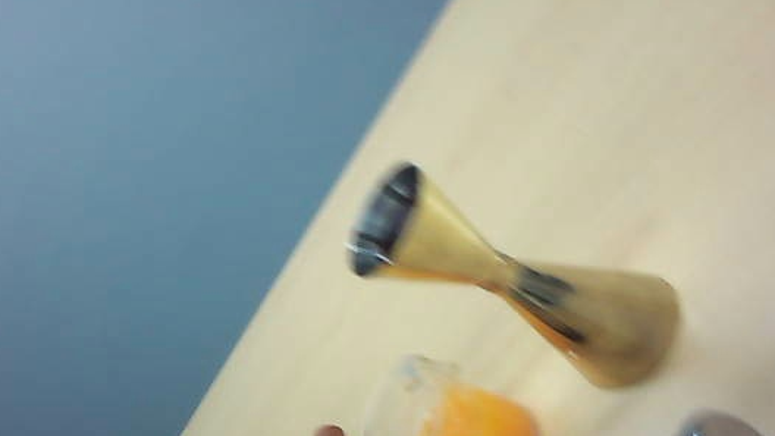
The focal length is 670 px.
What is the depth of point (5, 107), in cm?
154.7
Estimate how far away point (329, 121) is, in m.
1.642
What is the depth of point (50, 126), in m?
1.590
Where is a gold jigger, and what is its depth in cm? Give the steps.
Pixel: (611, 320)
Edge pixels: (366, 210), (667, 349)
Apparent size = sqrt((667 - 366)^2 + (349 - 210)^2) = 332 px
Actual size ≈ 13.0 cm
Depth = focal length * actual size / apparent size = 670 * 13.0 / 332 = 26.2 cm
